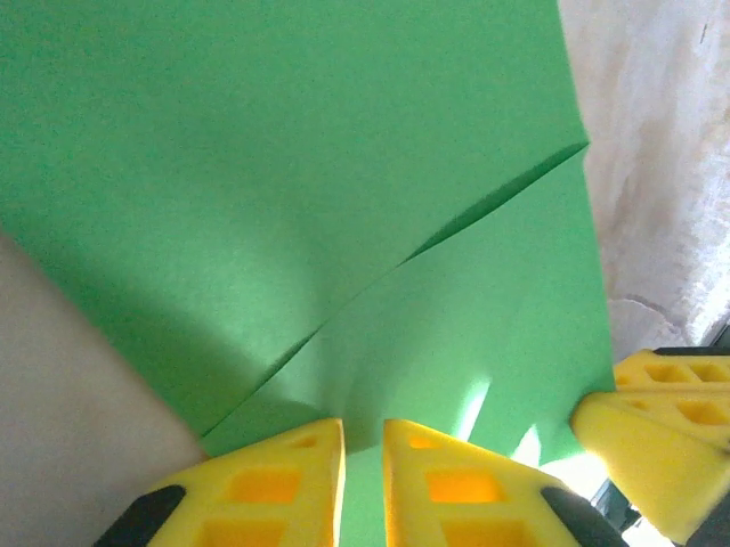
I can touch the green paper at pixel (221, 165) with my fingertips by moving 1.9cm to the left, 5.9cm up and 0.7cm back.
